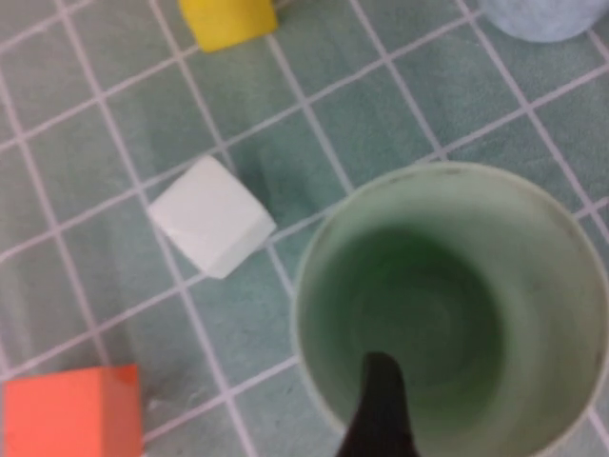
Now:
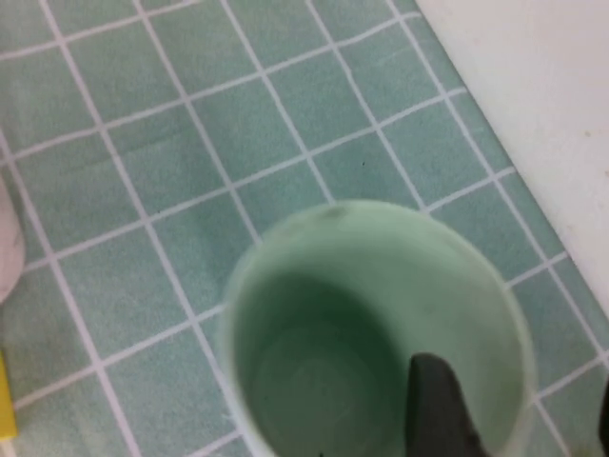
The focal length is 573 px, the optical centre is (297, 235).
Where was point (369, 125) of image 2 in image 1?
out of view
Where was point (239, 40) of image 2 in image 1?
out of view
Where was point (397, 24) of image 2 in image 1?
out of view
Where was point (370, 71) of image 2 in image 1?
out of view
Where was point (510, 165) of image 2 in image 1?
out of view
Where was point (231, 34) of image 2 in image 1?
out of view
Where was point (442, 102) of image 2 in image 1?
out of view
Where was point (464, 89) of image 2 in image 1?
out of view
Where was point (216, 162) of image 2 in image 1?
out of view
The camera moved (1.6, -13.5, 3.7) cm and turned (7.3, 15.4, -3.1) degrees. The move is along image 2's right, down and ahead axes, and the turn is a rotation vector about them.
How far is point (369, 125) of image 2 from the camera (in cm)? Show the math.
Match in image 1: out of view, so can't triangulate
Estimated depth ≈ 28.8 cm
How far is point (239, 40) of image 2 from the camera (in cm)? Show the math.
Match in image 1: out of view, so can't triangulate
Estimated depth ≈ 29.0 cm
